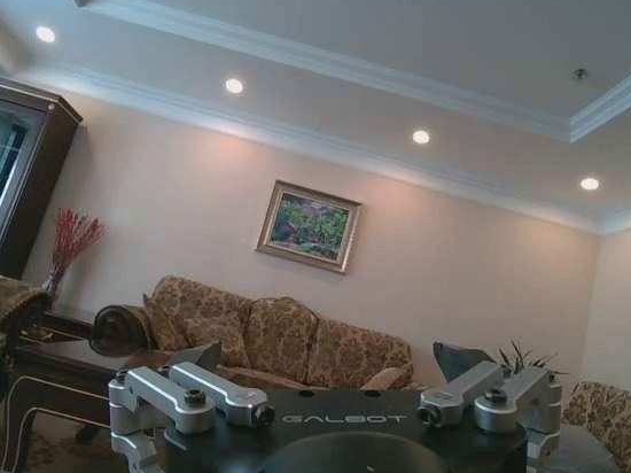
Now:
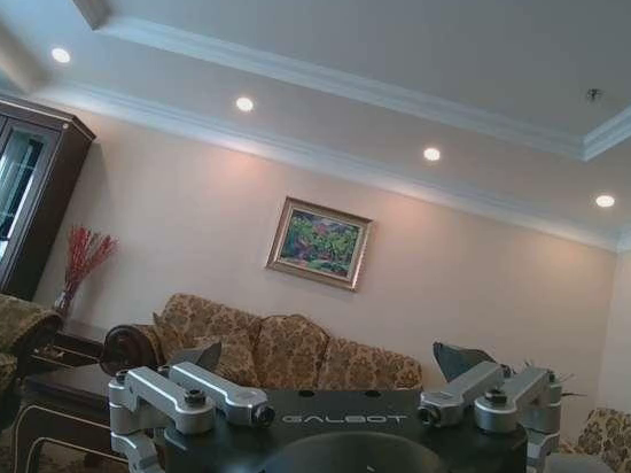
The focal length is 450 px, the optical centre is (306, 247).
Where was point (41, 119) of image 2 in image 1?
[26, 100]
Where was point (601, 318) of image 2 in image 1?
[585, 300]
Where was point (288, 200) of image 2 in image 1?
[278, 183]
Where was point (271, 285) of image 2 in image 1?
[261, 268]
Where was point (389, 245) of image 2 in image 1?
[378, 228]
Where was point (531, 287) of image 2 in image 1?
[518, 270]
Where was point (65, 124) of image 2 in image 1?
[51, 105]
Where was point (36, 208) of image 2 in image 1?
[21, 190]
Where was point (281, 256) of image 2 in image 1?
[271, 239]
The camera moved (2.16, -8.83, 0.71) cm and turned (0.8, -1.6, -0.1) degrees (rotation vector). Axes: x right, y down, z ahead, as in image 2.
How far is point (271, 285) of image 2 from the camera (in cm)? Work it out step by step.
Same point in image 1: (261, 268)
Lens distortion: small
Corrected for the turn = (261, 268) rotated by (-0.8, 1.6, 0.1) degrees = (274, 274)
Parallax in y = 274 - 285 = -11 px
Pixels from centre = 274 - 247 = 27 px
Depth = (focal length × move down - pixels from centre × move ahead) / parallax = (450 × (-8.83) - 27 × 0.71) / (-11) = (-3973.5 - 19.17) / (-11) = -3992.67 / (-11) = 363.0 cm
